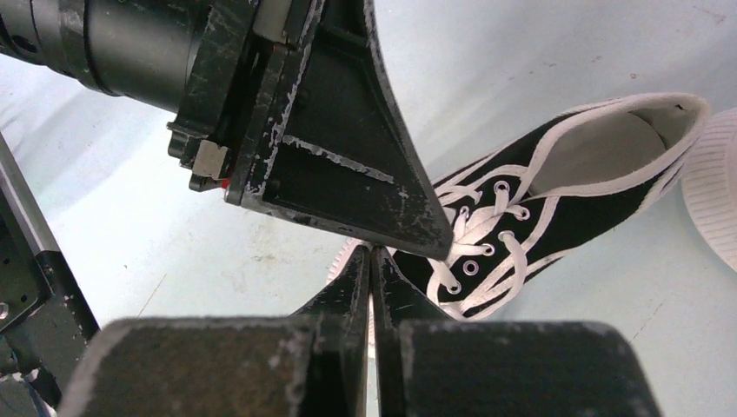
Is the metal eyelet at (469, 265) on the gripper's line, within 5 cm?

no

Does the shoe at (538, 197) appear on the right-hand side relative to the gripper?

yes

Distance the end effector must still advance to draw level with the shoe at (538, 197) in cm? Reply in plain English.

The forward offset of the shoe at (538, 197) from the gripper's fingertips along the approach axis is 5.5 cm.

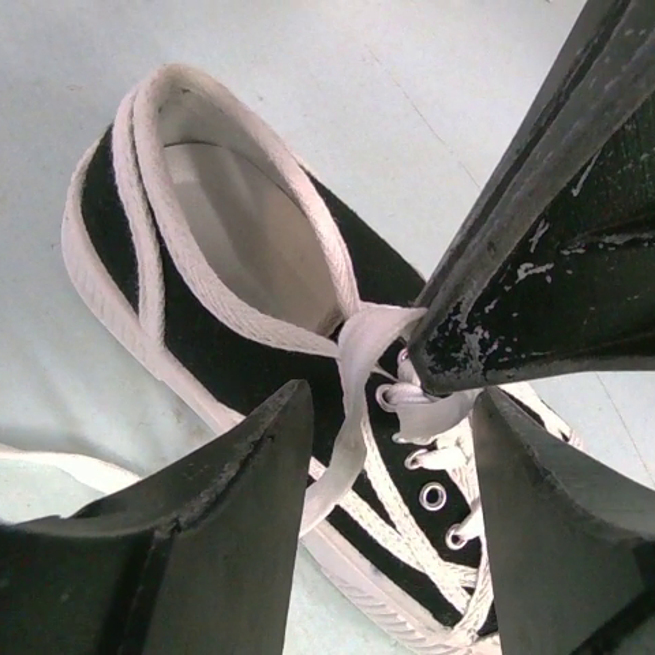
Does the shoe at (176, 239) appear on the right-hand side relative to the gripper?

no

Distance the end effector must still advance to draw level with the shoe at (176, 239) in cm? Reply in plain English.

The forward offset of the shoe at (176, 239) from the gripper's fingertips along the approach axis is 2.9 cm.

